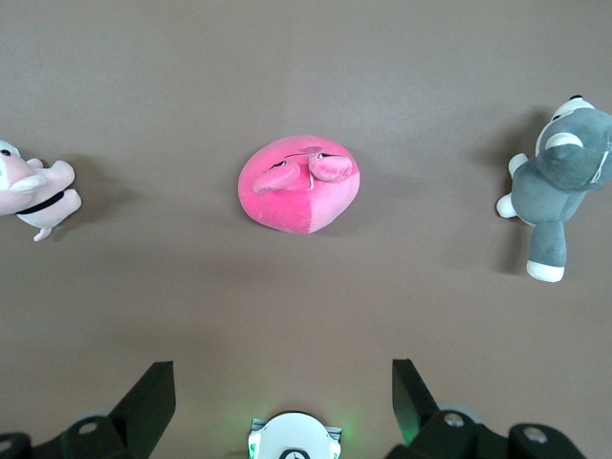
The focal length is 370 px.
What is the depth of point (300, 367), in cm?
72.6
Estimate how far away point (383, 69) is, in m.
0.613
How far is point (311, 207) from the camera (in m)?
0.525
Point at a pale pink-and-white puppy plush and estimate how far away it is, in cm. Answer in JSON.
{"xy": [33, 196], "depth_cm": 57.4}
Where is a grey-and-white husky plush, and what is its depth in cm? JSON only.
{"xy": [559, 183], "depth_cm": 53.4}
